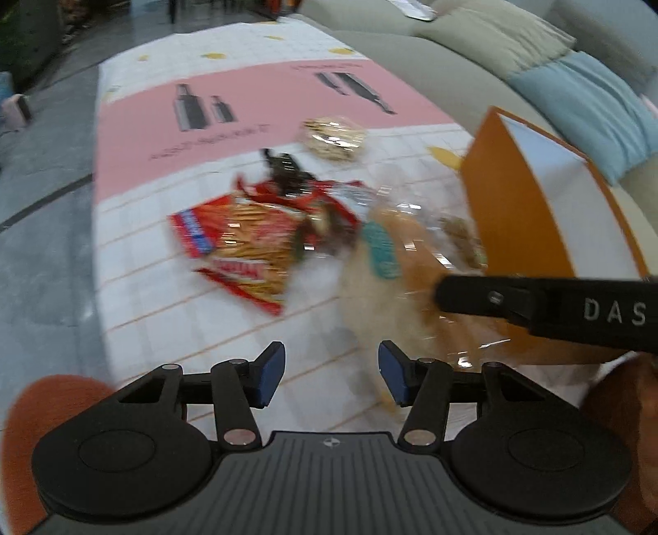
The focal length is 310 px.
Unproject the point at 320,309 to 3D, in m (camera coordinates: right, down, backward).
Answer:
(-0.008, 0.028, -0.259)

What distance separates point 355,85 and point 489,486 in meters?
0.592

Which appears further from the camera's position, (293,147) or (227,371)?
(293,147)

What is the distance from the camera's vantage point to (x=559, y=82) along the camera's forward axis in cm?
55.2

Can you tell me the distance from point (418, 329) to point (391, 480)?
11.3cm

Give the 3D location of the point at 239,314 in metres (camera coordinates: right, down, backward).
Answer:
(-0.074, 0.032, -0.245)

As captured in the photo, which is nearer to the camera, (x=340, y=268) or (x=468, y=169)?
(x=340, y=268)

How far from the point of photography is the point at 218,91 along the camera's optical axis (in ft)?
1.373

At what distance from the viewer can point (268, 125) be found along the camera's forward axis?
0.378m

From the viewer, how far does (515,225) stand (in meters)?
0.267

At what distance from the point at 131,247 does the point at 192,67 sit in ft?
1.481

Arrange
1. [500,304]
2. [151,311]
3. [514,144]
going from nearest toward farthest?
[500,304] < [151,311] < [514,144]

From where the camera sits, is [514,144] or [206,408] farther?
[514,144]

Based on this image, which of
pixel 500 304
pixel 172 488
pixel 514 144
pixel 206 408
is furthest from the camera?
pixel 514 144

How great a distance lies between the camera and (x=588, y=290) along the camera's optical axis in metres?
0.111

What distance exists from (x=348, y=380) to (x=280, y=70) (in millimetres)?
544

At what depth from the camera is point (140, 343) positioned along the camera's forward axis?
0.217 meters

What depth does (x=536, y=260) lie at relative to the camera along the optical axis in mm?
229

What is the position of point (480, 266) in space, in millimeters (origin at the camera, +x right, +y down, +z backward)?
(167, -11, -311)

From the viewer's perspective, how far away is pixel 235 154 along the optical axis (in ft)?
1.114

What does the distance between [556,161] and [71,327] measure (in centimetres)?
105.8

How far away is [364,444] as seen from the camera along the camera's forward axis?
58 millimetres

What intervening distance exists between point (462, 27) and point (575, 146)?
55.4 centimetres
